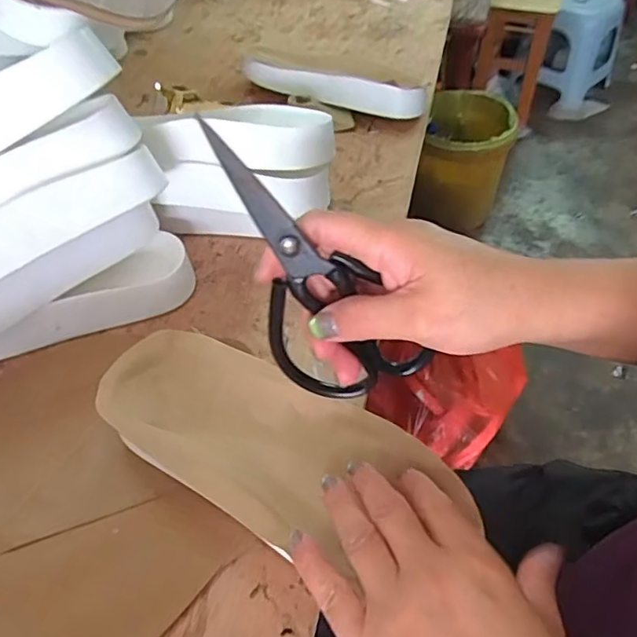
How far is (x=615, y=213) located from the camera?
165.5cm

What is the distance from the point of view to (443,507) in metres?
0.279

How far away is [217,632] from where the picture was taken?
11.71 inches

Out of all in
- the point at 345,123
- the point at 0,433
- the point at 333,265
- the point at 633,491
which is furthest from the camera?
the point at 345,123

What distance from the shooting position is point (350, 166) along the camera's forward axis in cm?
58.8

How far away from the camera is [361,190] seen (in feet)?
1.854

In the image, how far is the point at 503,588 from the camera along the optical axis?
0.232m

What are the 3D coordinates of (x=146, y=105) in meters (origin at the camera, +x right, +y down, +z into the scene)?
(-0.205, -0.254, 0.694)

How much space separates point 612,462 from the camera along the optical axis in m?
1.137

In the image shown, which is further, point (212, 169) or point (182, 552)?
point (212, 169)

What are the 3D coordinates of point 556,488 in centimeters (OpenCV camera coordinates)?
(19.6, 13.9, 46.2)

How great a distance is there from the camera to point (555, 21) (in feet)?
6.081

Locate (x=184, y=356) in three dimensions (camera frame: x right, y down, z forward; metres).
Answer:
(-0.088, 0.025, 0.377)

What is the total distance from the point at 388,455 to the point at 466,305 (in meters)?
0.123

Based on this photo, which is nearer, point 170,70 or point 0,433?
point 0,433

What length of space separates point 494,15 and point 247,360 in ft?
5.826

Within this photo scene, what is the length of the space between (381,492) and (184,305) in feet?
0.797

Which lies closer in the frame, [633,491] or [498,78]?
[633,491]

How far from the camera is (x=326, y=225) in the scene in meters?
0.275

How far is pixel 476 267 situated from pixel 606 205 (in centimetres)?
166.3

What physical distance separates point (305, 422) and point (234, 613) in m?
0.111

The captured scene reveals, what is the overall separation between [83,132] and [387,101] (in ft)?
1.149

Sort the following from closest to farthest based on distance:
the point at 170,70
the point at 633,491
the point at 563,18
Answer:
the point at 633,491 < the point at 170,70 < the point at 563,18
